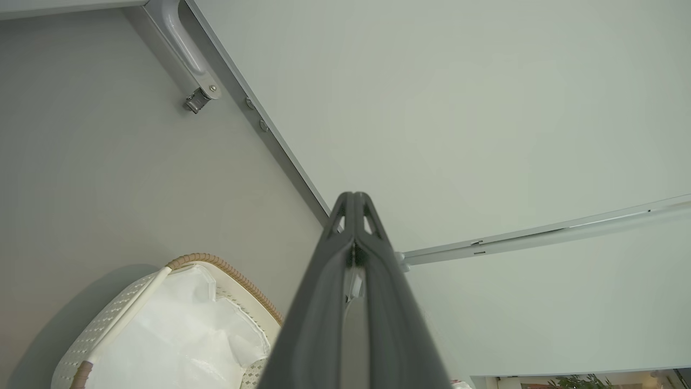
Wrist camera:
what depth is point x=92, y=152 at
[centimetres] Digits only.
40.7
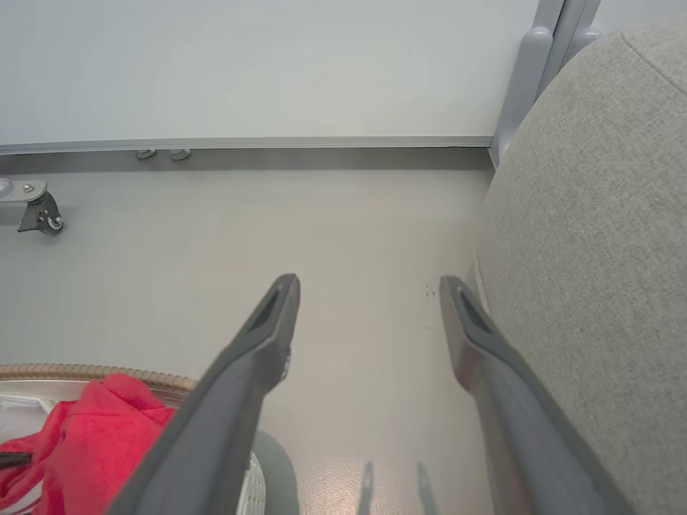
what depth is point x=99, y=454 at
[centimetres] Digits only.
20.2
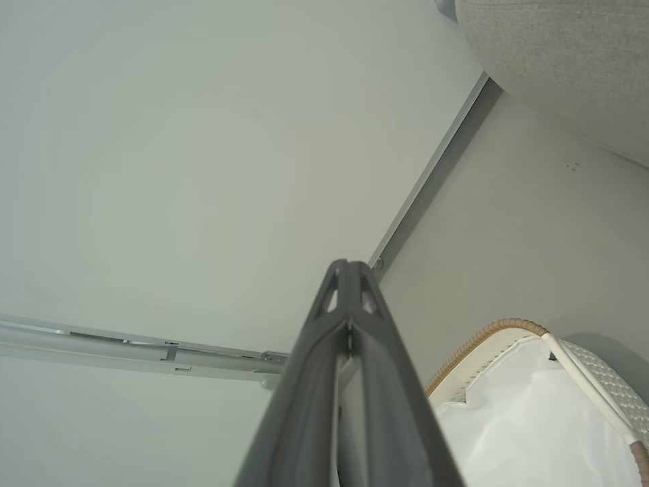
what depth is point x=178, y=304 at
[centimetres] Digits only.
84.9
